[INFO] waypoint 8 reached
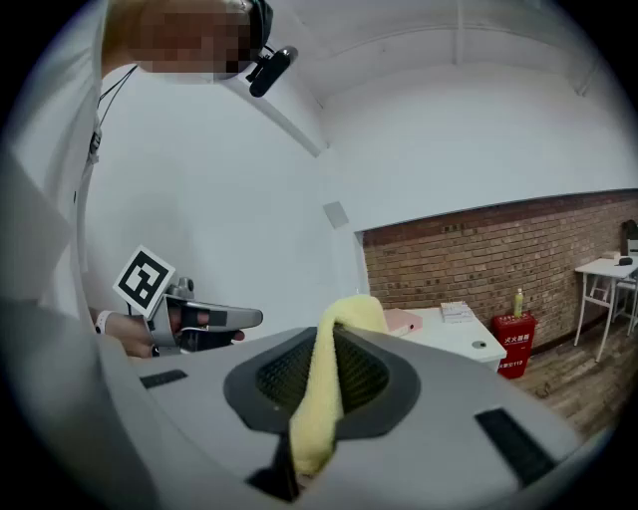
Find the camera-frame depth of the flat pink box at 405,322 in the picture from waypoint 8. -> 70.2 centimeters
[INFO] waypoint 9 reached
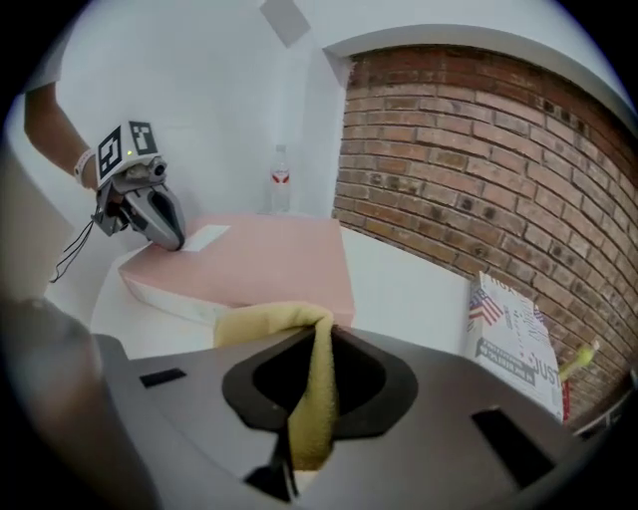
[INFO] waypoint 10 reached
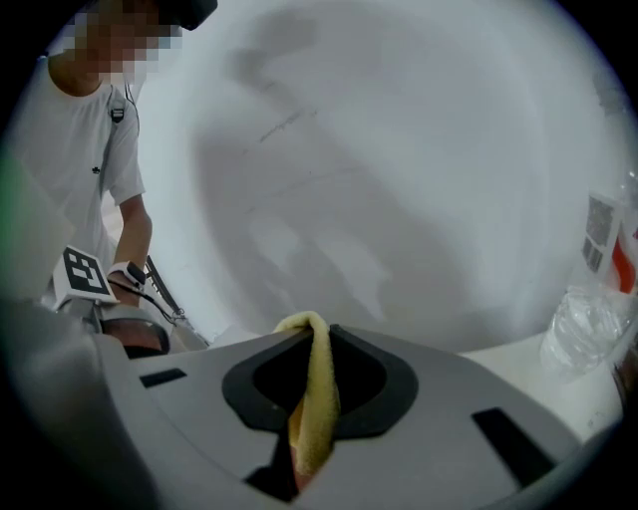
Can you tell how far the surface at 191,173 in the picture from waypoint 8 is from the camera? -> 38.0 centimeters
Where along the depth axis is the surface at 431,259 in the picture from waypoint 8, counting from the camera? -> 107.3 centimeters
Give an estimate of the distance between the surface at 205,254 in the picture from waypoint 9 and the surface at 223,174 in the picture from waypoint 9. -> 44.3 centimeters
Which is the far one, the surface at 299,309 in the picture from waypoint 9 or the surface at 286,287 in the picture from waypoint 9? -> the surface at 286,287 in the picture from waypoint 9
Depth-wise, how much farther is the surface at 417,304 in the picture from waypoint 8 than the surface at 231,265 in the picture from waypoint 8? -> 63.8 centimeters
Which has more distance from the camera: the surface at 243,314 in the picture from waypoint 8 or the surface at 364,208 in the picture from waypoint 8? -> the surface at 364,208 in the picture from waypoint 8
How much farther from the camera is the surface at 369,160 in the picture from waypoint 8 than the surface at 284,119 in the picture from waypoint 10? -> 96.6 centimeters
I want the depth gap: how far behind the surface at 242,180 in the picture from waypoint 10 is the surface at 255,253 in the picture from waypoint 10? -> 5.6 centimeters
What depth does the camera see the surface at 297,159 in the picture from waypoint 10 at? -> 20.7 centimeters
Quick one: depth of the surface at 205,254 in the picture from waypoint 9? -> 16.4 centimeters
